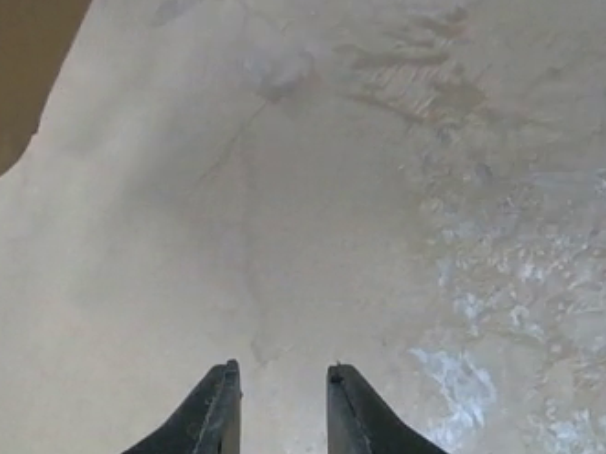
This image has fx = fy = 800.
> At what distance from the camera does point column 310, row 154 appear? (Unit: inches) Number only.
11.8
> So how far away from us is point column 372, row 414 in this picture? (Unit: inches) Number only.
4.4
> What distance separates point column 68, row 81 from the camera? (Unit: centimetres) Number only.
44.2
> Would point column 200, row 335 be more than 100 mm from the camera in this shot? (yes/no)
yes
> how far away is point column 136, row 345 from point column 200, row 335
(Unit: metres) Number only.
0.045
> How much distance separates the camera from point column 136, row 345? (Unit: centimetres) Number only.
35.8
